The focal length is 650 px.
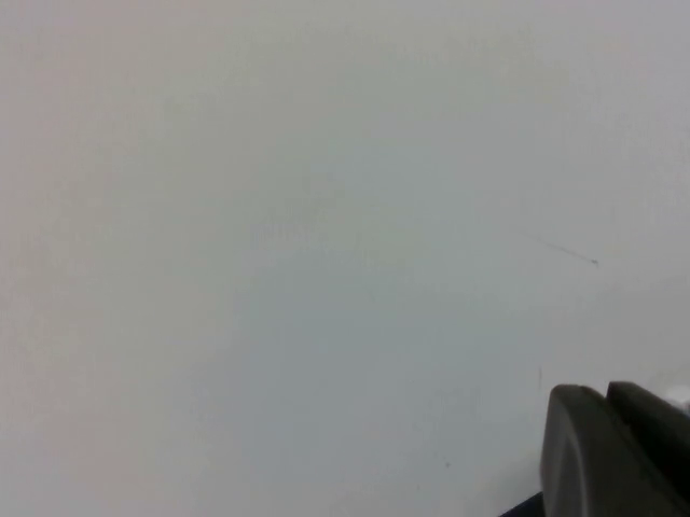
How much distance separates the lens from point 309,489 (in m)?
0.735

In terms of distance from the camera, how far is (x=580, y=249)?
742 millimetres

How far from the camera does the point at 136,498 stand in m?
0.670

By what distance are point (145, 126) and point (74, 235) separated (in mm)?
114

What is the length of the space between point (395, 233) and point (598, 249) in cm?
25.1

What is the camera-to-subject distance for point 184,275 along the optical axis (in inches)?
24.34

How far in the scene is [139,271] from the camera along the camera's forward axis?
0.605 meters

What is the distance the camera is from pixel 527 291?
0.739 metres

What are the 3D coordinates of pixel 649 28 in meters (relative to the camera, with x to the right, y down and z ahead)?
(0.311, -0.244, 0.681)

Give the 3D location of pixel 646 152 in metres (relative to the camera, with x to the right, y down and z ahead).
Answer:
(0.329, -0.124, 0.728)

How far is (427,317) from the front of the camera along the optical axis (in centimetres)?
71.1

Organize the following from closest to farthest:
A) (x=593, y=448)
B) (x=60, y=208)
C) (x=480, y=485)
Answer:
(x=593, y=448), (x=60, y=208), (x=480, y=485)

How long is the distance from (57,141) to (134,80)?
8.2 cm

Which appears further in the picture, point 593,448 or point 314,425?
point 314,425

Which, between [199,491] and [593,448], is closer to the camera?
[593,448]

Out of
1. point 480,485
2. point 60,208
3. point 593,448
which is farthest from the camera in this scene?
point 480,485

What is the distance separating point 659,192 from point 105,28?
60.0 centimetres

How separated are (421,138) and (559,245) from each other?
0.698ft

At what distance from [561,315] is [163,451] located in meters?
0.462

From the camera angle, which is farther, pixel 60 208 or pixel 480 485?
pixel 480 485

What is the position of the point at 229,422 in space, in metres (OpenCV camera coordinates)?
(-0.122, 0.163, 0.677)

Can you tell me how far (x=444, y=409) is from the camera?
2.495 ft

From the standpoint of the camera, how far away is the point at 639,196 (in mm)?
744
